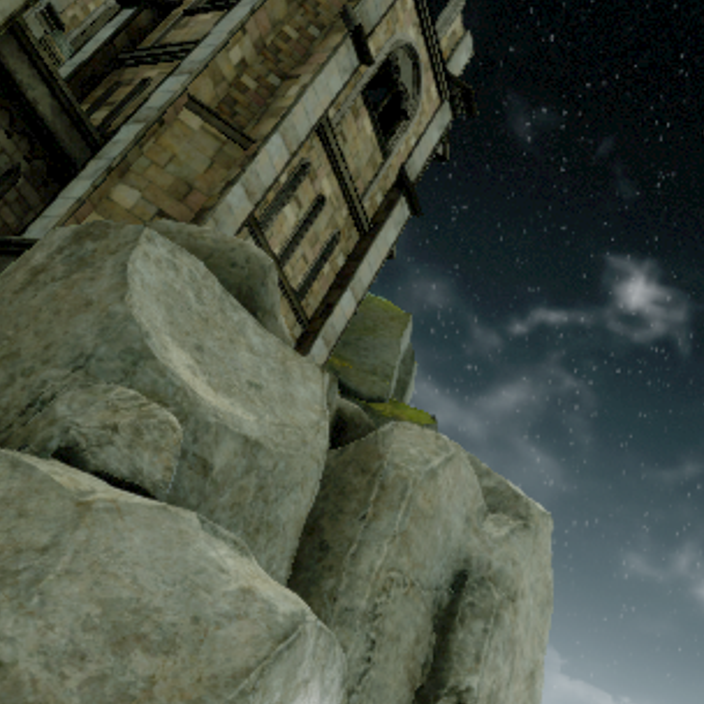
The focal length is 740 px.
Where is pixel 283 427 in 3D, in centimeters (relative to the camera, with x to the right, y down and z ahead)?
(-93, 111, 1041)

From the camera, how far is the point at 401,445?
12.8m

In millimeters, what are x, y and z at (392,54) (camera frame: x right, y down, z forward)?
(1184, -7613, 21375)

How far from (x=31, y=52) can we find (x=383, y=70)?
11552mm

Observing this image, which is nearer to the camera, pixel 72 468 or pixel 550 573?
pixel 72 468

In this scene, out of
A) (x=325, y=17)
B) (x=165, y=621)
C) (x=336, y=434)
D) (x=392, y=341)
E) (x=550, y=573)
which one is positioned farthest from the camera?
(x=392, y=341)

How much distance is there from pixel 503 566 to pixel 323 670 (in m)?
8.75

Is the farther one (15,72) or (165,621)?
(15,72)

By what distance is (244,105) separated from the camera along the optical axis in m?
17.2

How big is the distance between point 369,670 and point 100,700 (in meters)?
6.87

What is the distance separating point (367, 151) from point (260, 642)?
649 inches

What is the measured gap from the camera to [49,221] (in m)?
14.0

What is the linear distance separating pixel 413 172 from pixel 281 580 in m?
14.9

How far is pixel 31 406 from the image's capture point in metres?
8.45

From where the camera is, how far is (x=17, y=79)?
1446 centimetres

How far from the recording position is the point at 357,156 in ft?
65.8

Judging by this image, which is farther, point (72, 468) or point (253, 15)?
point (253, 15)

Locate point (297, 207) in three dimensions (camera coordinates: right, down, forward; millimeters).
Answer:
(-1170, -3126, 18014)

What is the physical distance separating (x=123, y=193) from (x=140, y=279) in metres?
5.29

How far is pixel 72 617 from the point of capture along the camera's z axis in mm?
5426

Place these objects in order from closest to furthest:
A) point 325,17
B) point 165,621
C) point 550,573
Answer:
point 165,621, point 550,573, point 325,17

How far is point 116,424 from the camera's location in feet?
25.2

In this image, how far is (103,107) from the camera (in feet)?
60.5
